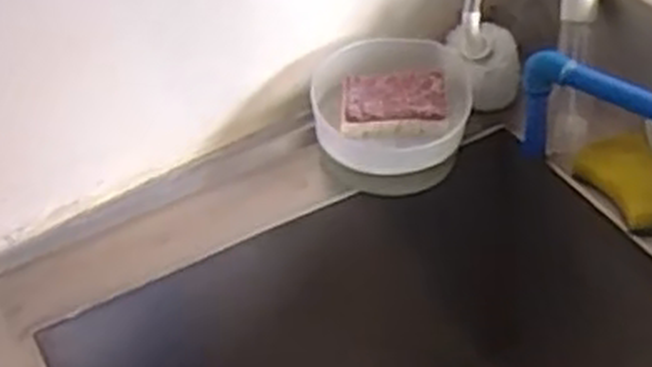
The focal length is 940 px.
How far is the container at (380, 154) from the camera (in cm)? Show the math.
Endpoints: (310, 107), (471, 107)
Physical span ≈ 14.8 cm
Span in the image = 471 - 310 = 161 px
Distance from the camera = focal length * physical span / span in the image = 940 * 14.8 / 161 = 86.4 cm
